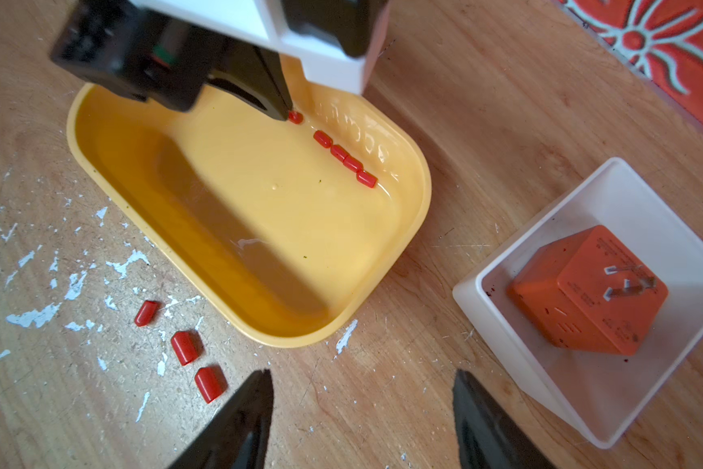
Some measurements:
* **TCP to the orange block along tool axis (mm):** 82
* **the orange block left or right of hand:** right
